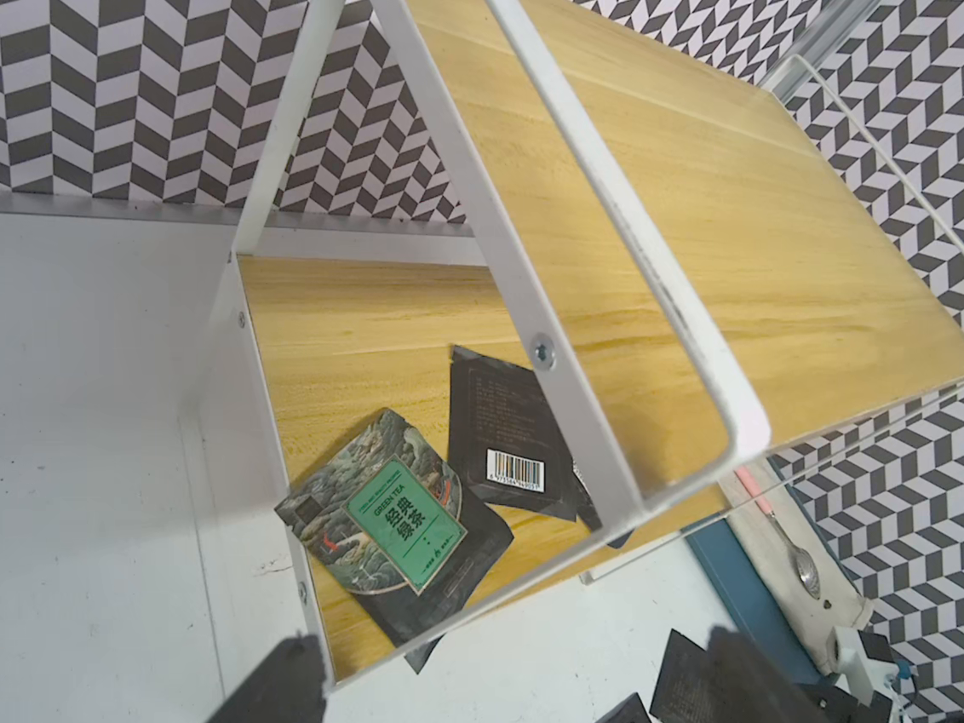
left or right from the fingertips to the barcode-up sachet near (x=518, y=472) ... Right
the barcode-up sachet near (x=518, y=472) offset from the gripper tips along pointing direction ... 17 cm
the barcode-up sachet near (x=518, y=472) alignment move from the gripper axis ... Right: 2 cm; down: 12 cm
